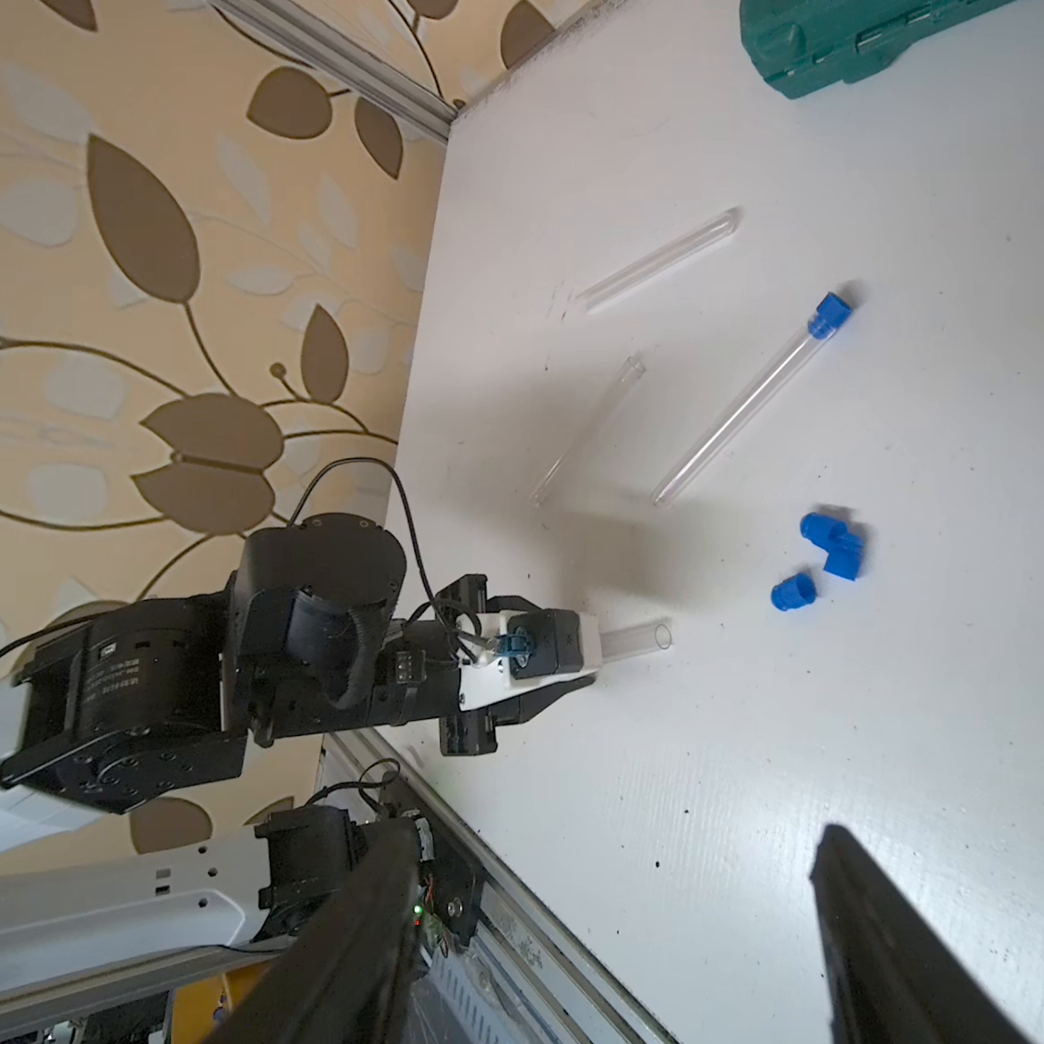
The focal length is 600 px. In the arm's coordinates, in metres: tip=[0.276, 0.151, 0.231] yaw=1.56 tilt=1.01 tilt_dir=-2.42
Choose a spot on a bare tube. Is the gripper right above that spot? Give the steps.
Bare tube: pixel (588, 431)
Going straight down, the gripper lands at: (1004, 747)
Gap right in the picture ≈ -0.253 m
Gap up in the picture ≈ 0.196 m
Picture right, in the arm's axes = (cos(yaw), sin(yaw)) = (cos(1.56), sin(1.56)) = (0.011, 1.000)
Picture up, in the arm's axes = (-sin(yaw), cos(yaw)) = (-1.000, 0.011)
Move = gap right × picture right + gap up × picture up = -0.253 × (0.011, 1.000) + 0.196 × (-1.000, 0.011) = (-0.199, -0.251) m
Goal = tip + move = (0.276, 0.151) + (-0.199, -0.251) = (0.077, -0.100) m
Distance to move = √((-0.199)² + (-0.251)²) = 0.320 m
Lined up (within 0.02 m)? 0.320 ≥ 0.02, so no
